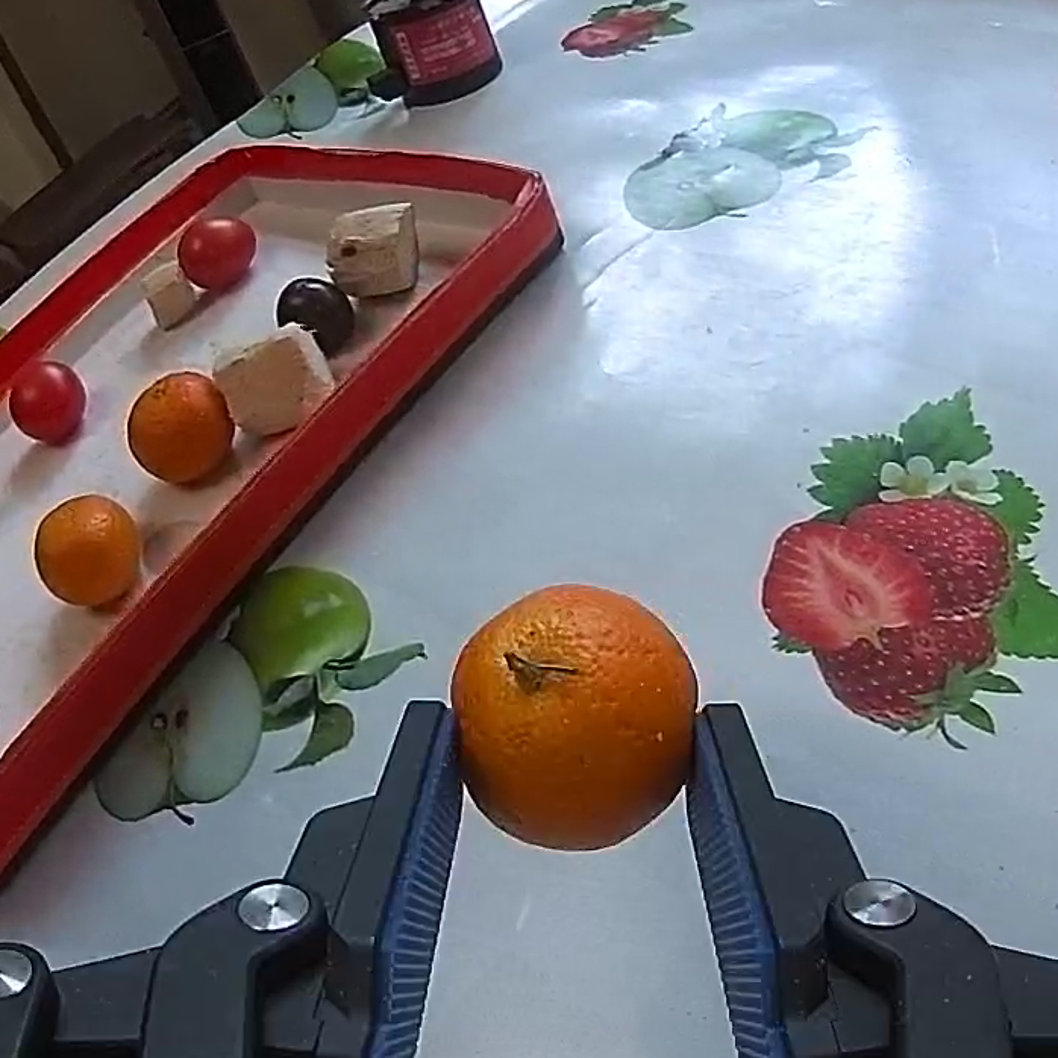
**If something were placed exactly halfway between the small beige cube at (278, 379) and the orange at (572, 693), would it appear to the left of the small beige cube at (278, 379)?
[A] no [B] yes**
A

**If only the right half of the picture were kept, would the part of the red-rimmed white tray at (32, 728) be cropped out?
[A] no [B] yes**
B

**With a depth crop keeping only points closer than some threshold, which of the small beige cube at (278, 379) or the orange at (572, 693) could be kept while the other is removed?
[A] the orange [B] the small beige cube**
A

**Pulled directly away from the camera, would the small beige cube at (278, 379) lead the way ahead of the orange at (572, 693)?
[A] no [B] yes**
B

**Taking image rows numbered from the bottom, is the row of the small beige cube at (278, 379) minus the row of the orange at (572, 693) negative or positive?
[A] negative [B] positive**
B

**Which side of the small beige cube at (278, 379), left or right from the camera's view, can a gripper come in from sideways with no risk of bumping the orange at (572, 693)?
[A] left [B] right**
A

